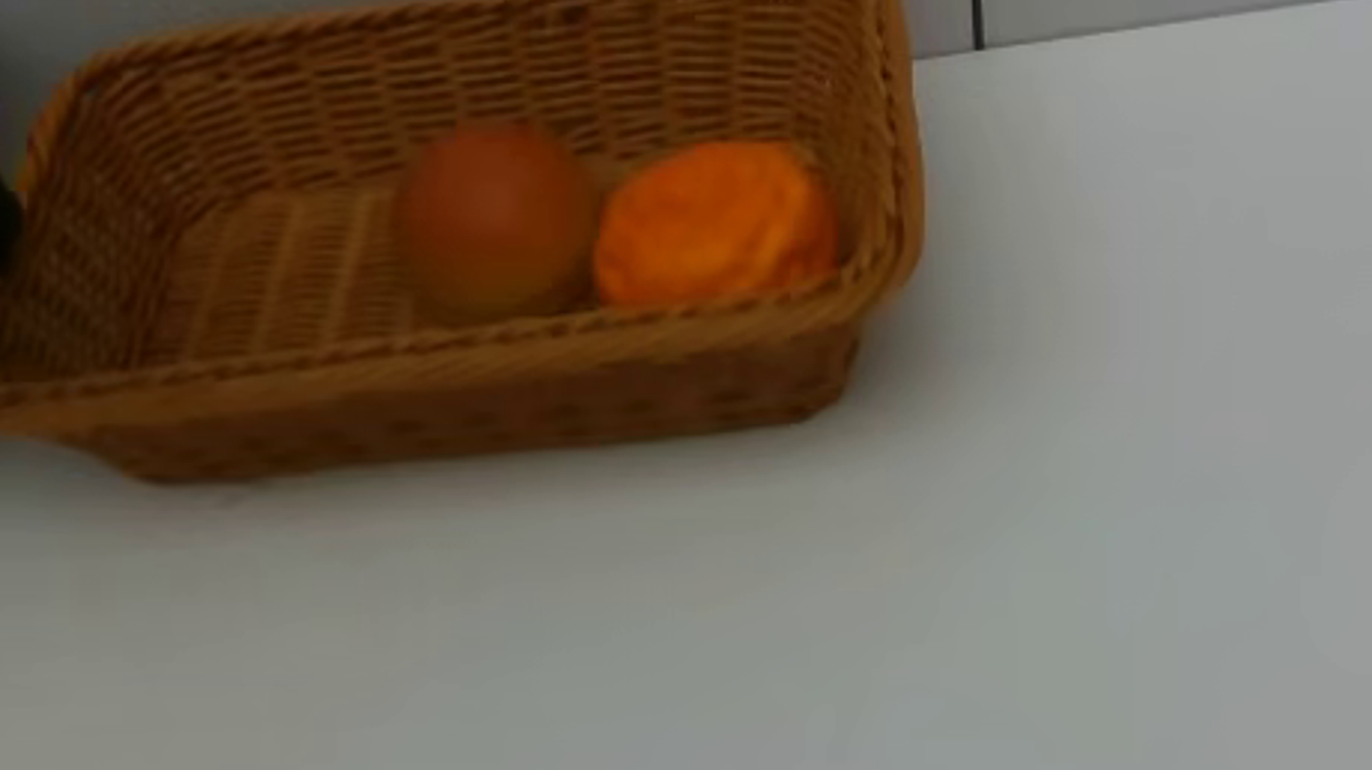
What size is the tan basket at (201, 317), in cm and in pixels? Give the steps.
Real span ≈ 28.1 cm
Opposite edges: (11, 272), (920, 165)
Apparent span = √((920 - 11)² + (272 - 165)²) = 915 px
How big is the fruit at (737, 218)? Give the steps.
Real span ≈ 6.8 cm
Opposite edges: (602, 236), (829, 206)
Apparent span = √((829 - 602)² + (236 - 206)²) = 229 px
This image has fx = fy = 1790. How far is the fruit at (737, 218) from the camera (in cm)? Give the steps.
Depth = focal length · real span / apparent span = 1790 · 6.8 / 229 = 53.2 cm
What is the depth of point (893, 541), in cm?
50.7
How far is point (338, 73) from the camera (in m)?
0.633
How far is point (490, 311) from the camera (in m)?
0.564
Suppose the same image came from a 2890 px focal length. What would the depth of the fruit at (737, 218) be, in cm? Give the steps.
Depth = focal length · real span / apparent span = 2890 · 6.8 / 229 = 85.8 cm
